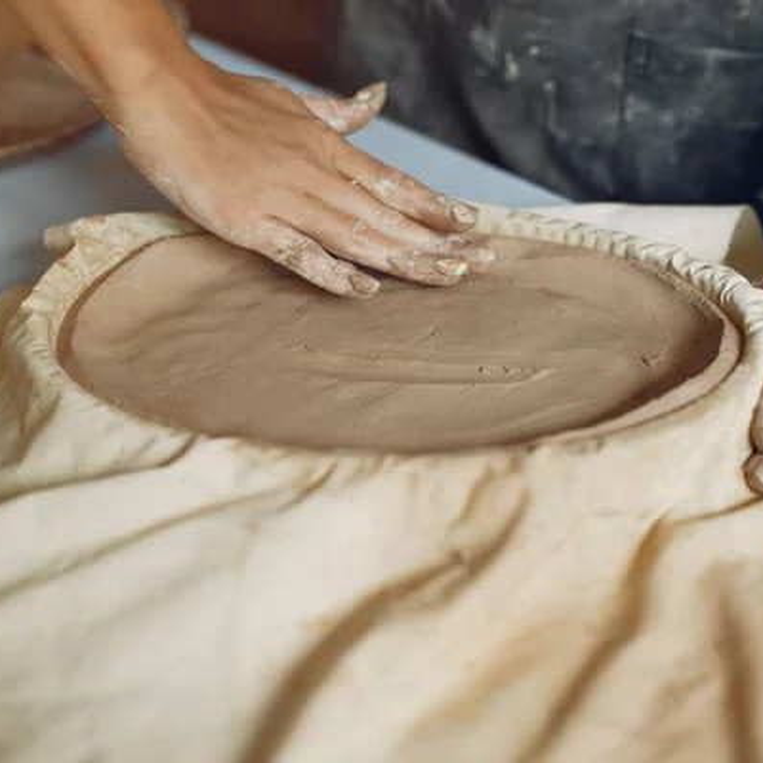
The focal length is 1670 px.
Query: What's the distance from my viewpoint to the clay disc at pixel column 391, row 350?
Result: 74.5 cm
Query: What size is the clay disc at pixel column 391, row 350 along its longest edge?
Result: 30.1 cm
